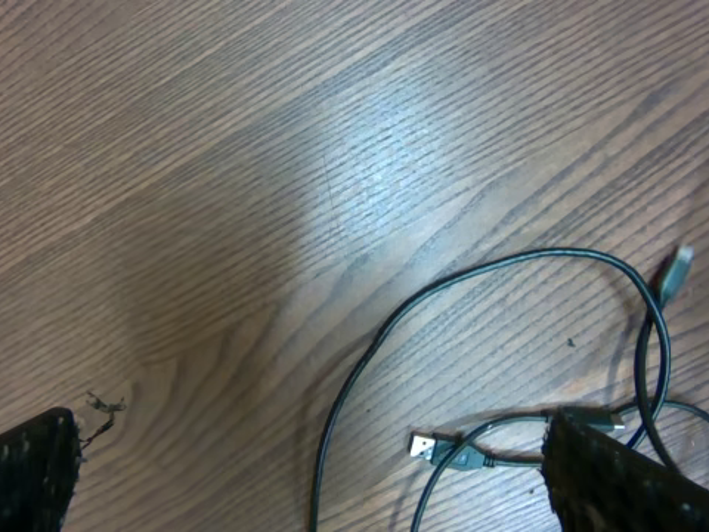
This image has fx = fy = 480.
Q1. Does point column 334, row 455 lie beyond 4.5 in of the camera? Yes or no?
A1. Yes

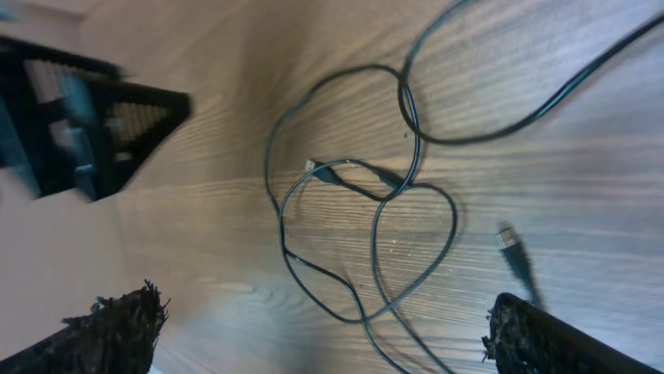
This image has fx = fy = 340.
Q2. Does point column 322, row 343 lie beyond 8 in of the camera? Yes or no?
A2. Yes

